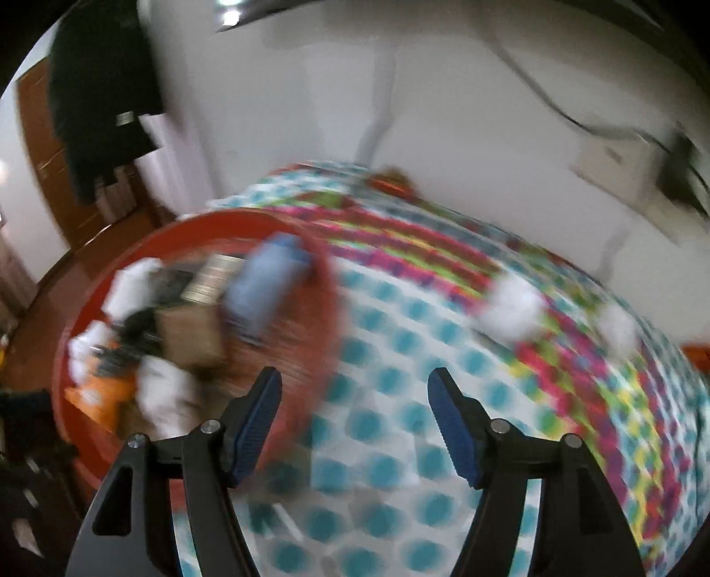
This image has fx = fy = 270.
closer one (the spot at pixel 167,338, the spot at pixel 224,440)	The spot at pixel 224,440
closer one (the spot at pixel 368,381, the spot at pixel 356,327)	The spot at pixel 368,381
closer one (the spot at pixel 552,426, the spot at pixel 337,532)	The spot at pixel 337,532
